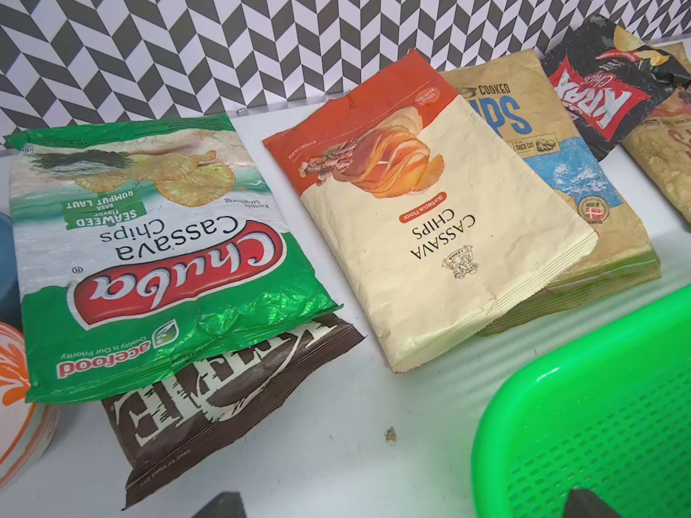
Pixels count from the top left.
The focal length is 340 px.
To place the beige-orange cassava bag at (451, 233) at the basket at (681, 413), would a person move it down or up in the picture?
down
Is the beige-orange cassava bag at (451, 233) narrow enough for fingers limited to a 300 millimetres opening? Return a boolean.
true
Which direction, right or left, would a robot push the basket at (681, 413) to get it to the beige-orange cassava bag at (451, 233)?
left
